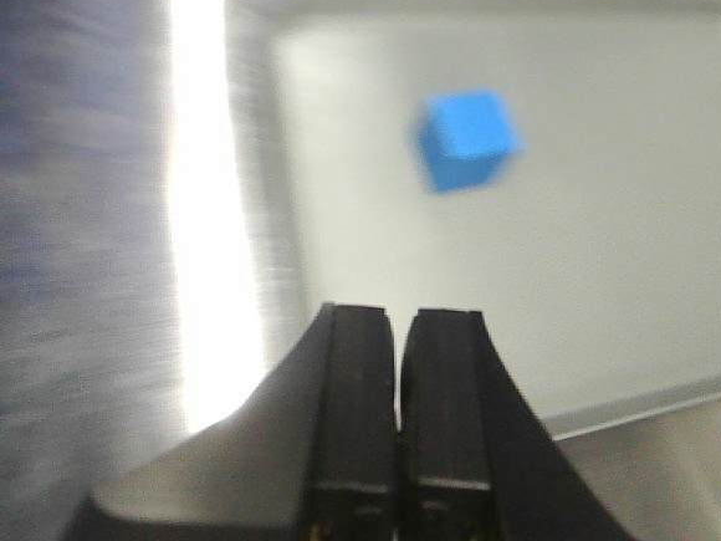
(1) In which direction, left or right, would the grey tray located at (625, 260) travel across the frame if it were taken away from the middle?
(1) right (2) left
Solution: (1)
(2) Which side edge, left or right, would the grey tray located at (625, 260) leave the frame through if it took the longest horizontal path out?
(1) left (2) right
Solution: (1)
